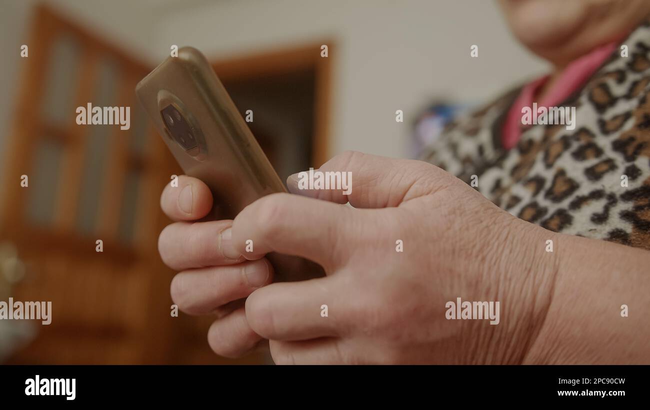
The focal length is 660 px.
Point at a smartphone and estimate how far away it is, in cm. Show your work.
Position in the image: (213, 142)
Edges: (162, 62), (301, 276)
Size in the image = √((301 − 162)² + (276 − 62)²) = 255 px
Real size ≈ 11.5 cm
Depth = focal length × real size ÷ size in the image = 660 × 11.5 ÷ 255 = 29.8 cm
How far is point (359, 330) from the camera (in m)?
0.263
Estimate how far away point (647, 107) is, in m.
0.336
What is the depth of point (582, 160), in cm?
34.6
